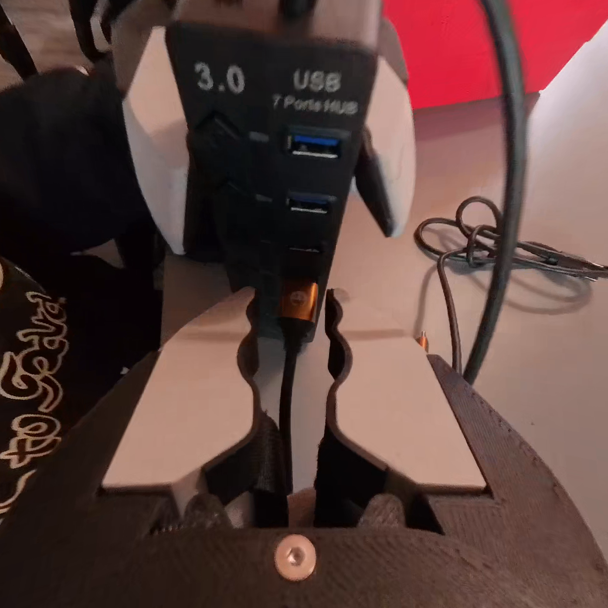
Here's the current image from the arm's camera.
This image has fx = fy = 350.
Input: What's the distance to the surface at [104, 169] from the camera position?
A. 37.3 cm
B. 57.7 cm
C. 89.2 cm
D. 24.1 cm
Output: D
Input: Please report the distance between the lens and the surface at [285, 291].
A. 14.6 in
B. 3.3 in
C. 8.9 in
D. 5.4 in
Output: D
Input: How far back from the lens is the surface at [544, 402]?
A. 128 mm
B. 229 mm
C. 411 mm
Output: B
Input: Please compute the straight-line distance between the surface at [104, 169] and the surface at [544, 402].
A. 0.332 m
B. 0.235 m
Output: A
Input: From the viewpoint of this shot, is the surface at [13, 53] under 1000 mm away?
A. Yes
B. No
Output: A
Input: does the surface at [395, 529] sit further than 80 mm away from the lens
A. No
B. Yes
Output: A
